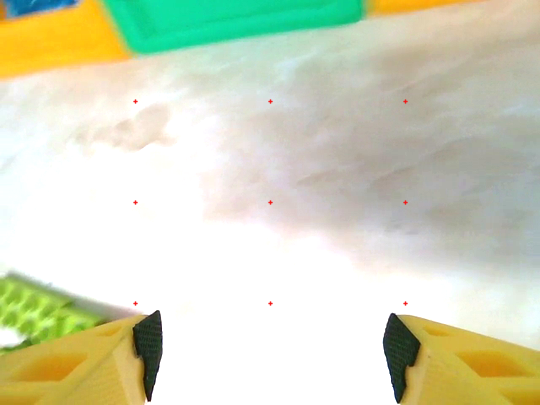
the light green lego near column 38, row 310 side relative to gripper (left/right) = left
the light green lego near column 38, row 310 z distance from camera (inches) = 8.6
